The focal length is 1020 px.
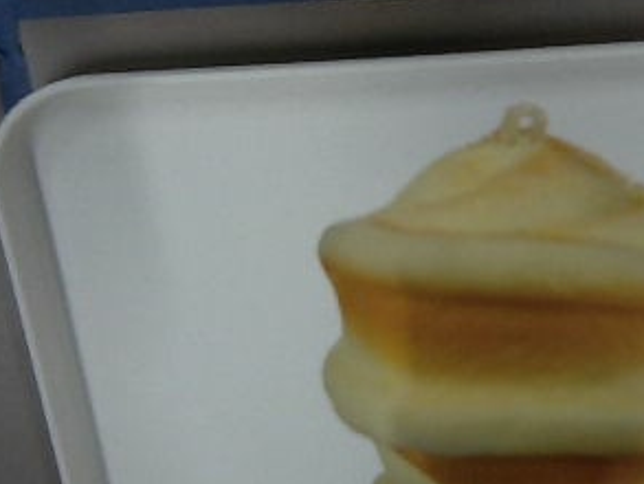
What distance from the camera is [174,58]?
31.0cm

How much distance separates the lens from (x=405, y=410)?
0.12m

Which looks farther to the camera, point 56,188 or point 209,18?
point 56,188

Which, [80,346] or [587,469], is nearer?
[587,469]

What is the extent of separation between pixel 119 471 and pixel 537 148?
11.21 inches

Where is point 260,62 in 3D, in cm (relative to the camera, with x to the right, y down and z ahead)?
(-1.8, -5.4, 30.9)

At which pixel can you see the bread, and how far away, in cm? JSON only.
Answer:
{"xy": [533, 344], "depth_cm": 11.8}

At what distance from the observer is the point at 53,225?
1.098ft

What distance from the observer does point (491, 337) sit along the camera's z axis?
0.12 m

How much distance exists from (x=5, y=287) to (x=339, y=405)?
0.24 meters

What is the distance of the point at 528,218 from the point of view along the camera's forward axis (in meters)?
0.12

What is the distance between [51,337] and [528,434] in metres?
0.25

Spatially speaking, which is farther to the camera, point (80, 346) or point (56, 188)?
point (80, 346)

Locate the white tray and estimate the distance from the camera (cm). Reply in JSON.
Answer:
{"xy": [179, 320], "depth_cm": 34.7}

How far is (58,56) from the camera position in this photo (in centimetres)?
31.2

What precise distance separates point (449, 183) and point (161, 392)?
0.25 meters

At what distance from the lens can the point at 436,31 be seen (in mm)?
301

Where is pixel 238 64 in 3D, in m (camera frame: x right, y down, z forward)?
(-0.025, -0.053, 0.309)

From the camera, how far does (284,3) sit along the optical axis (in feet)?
0.98
